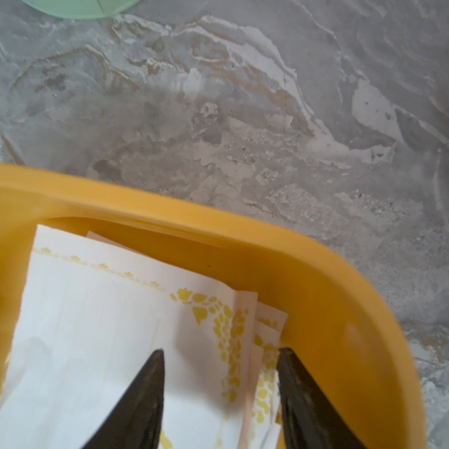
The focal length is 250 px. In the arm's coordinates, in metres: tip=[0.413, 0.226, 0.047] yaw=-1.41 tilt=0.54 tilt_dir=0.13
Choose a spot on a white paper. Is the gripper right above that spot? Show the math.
White paper: pixel (97, 330)
Where the gripper would land: (225, 349)
Offset right in the image: about -0.057 m
Offset up in the image: about 0.007 m
Image right, in the arm's axes = (cos(yaw), sin(yaw)) = (cos(-1.41), sin(-1.41)) = (0.160, -0.987)
Image up, in the arm's axes = (-sin(yaw), cos(yaw)) = (0.987, 0.160)
Move = offset right * image right + offset up * image up = -0.057 * (0.160, -0.987) + 0.007 * (0.987, 0.160) = (-0.002, 0.057) m
New position = tip + move = (0.413, 0.226) + (-0.002, 0.057) = (0.411, 0.283) m
Length of the move = sqrt((-0.002)^2 + 0.057^2) = 0.057 m
Lined up (within 0.02 m)? 0.057 >= 0.02, so no
